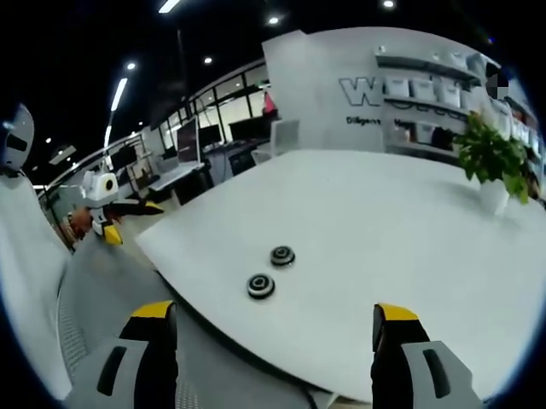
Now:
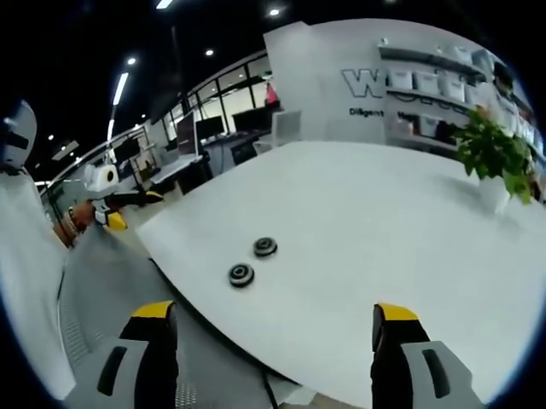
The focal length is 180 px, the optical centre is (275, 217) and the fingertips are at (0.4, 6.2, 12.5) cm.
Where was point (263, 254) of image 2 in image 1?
[280, 263]
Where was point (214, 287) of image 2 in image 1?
[230, 299]
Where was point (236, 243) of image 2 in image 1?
[246, 253]
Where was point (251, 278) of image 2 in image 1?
[271, 289]
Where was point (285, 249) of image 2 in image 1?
[300, 257]
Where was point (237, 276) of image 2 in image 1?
[257, 287]
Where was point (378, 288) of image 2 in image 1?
[385, 292]
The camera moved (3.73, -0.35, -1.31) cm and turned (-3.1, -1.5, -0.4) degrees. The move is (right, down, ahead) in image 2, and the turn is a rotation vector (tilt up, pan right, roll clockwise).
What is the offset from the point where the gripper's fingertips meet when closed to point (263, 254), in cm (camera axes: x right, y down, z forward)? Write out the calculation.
Same point in image 1: (280, 263)
Lens distortion: small
Without the rotation = (280, 263) rotated by (3.1, 1.5, 0.4) degrees = (284, 253)
Shift in x = 284 - 263 = 21 px
Pixels from centre = 284 - 275 = 9 px
Depth = (focal length * move right - pixels from centre * move ahead) / shift = (180 * 3.73 - 9 * (-1.31)) / 21 = (671.4 - (-11.79)) / 21 = 683.19 / 21 = 32.5 cm
Right of the camera = (x - centre x) * depth / focal length = (263 - 275) * 32.5 / 180 = -2.2 cm
Down from the camera = (y - centre y) * depth / focal length = (254 - 217) * 32.5 / 180 = 6.7 cm
From the fingertips = (right, down, depth) - fingertips = (-2.2, 6.7, 32.5) - (0.4, 6.2, 12.5) = (-2.6, 0.5, 20.0) cm
Would the fingertips close on that exact spot? no
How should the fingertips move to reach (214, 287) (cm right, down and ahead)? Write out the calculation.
Same point in image 1: (230, 299)
Lens distortion: too large to triangulate
Depth ~ 28.2 cm
Right of the camera ~ -10.4 cm
Down from the camera ~ 12.0 cm
From the fingertips = (right, down, depth) - fingertips = (-10.4, 12.0, 28.2) - (0.4, 6.2, 12.5) = (-10.8, 5.8, 15.7) cm
Would the fingertips close on that exact spot? no
